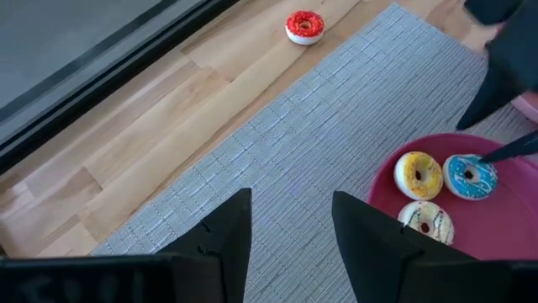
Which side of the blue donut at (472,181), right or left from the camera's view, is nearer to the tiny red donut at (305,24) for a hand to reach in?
Left
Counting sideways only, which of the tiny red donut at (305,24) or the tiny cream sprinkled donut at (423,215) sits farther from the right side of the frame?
The tiny red donut
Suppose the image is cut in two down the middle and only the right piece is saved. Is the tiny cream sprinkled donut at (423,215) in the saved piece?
Yes
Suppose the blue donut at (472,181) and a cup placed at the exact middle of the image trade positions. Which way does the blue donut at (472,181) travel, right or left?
Left
